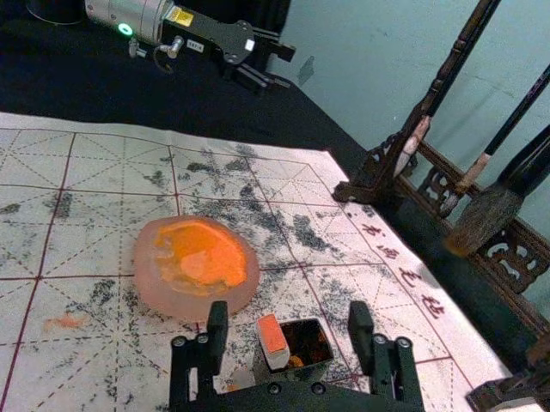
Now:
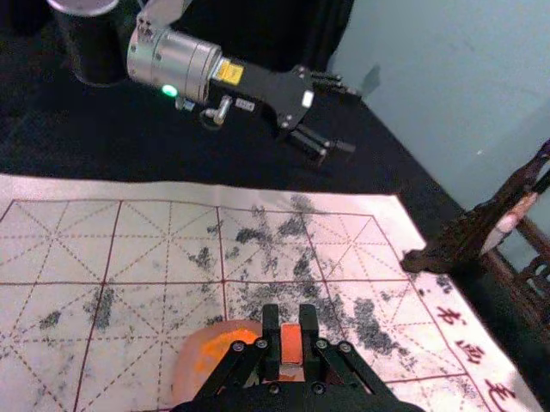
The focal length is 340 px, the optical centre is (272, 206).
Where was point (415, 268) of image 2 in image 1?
[344, 197]
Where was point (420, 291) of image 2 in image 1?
[348, 214]
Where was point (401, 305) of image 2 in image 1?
[333, 221]
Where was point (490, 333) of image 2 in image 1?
[403, 242]
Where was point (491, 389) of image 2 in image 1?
[403, 273]
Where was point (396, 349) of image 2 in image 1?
[329, 248]
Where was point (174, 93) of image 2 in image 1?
[129, 31]
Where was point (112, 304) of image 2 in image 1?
[71, 203]
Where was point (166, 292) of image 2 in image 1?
[123, 199]
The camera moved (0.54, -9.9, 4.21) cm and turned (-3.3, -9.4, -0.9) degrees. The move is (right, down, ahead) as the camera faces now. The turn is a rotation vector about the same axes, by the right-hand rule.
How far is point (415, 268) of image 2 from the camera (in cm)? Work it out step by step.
In image 1: (344, 197)
Lens distortion: small
With the camera's turn undone = (344, 197) rotated by (3.3, 9.4, 0.9) degrees = (406, 178)
Disparity in y = 178 - 268 = -90 px
Pixels from centre = 178 - 206 = -28 px
Depth = (focal length · move down - pixels from centre · move ahead) / disparity = (340 · (-9.9) - (-28) · 4.21) / (-90) = (-3366 - (-117.88)) / (-90) = -3248.12 / (-90) = 36.1 cm
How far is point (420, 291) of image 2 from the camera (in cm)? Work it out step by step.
In image 1: (348, 214)
Lens distortion: small
With the camera's turn undone = (348, 214) rotated by (3.3, 9.4, 0.9) degrees = (409, 196)
Disparity in y = 196 - 291 = -95 px
Pixels from centre = 196 - 206 = -10 px
Depth = (focal length · move down - pixels from centre · move ahead) / disparity = (340 · (-9.9) - (-10) · 4.21) / (-95) = (-3366 - (-42.1)) / (-95) = -3323.9 / (-95) = 35.0 cm
